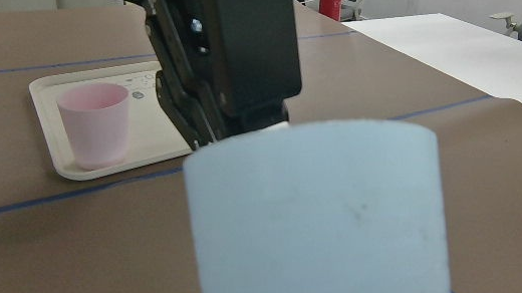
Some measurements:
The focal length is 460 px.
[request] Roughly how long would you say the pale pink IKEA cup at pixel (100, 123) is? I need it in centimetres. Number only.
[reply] 10.3
